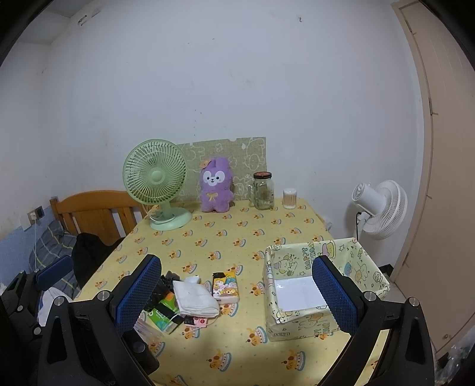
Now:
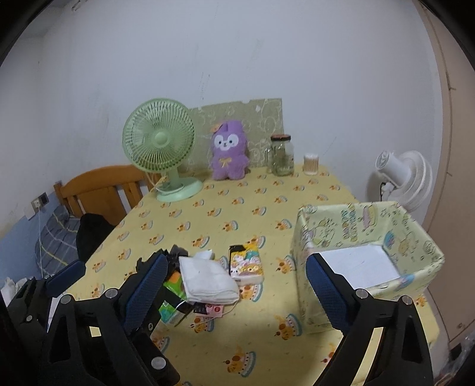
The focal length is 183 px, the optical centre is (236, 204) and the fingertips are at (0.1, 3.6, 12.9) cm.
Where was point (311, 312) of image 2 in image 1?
[269, 324]
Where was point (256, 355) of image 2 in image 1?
[232, 355]
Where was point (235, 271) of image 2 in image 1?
[217, 293]
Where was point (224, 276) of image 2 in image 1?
[208, 296]
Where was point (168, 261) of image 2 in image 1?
[165, 284]
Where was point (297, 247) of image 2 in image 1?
[265, 276]
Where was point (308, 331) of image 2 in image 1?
[272, 339]
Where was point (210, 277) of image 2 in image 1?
[197, 297]
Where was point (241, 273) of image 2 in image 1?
[221, 295]
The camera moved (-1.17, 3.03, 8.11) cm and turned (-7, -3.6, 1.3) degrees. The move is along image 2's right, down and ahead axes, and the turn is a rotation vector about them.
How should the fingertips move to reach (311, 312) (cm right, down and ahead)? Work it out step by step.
Match in image 1: (269, 324)
Lens distortion: too large to triangulate
Estimated depth ≈ 15.5 cm
Right of the camera ≈ 7.9 cm
Down from the camera ≈ 11.3 cm
From the fingertips = (right, down, depth) − fingertips = (7.9, 11.3, 15.5) − (0.1, 3.6, 12.9) = (7.8, 7.7, 2.6) cm
Would closing now pinch that exact spot? no
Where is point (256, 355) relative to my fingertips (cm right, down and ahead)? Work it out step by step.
Match in image 1: (232, 355)
Lens distortion: too large to triangulate
Estimated depth ≈ 16.5 cm
Right of the camera ≈ 2.5 cm
Down from the camera ≈ 18.4 cm
From the fingertips = (right, down, depth) − fingertips = (2.5, 18.4, 16.5) − (0.1, 3.6, 12.9) = (2.4, 14.8, 3.6) cm
Would closing now pinch that exact spot? no
